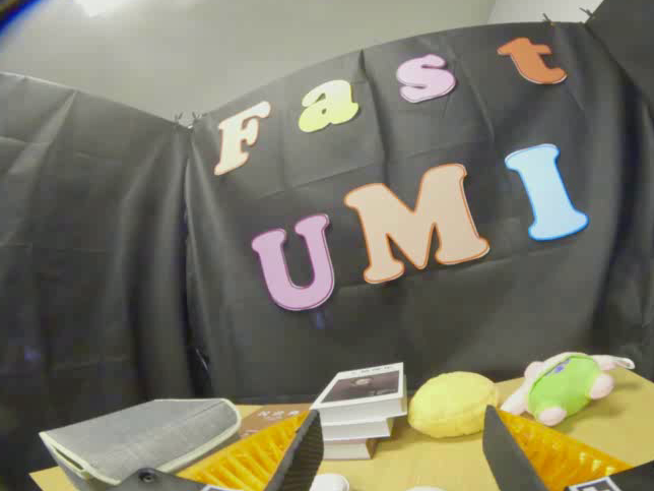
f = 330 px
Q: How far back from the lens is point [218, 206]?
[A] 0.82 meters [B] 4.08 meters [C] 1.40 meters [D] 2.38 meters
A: C
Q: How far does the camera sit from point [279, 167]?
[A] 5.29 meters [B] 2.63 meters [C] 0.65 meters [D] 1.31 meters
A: D
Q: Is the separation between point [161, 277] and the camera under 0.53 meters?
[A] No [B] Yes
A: A
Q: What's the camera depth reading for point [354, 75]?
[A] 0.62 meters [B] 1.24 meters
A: B
